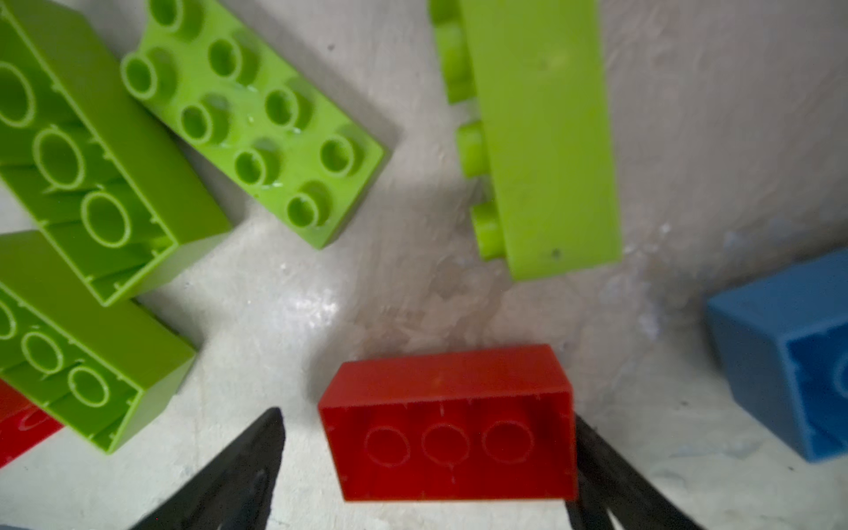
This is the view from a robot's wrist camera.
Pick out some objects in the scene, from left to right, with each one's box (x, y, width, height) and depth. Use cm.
1. green toy brick: [122, 0, 262, 249], 7.6 cm
2. green toy brick: [430, 0, 191, 280], 4.7 cm

